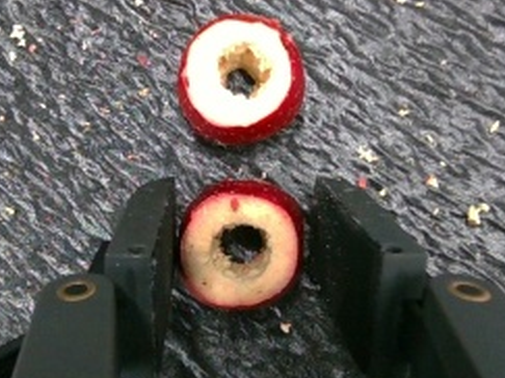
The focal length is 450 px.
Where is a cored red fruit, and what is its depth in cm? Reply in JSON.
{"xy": [242, 219], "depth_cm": 10.0}
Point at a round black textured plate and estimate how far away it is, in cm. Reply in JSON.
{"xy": [28, 129], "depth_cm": 12.7}
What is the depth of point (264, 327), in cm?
11.4
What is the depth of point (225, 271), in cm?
9.8
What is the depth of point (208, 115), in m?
0.104
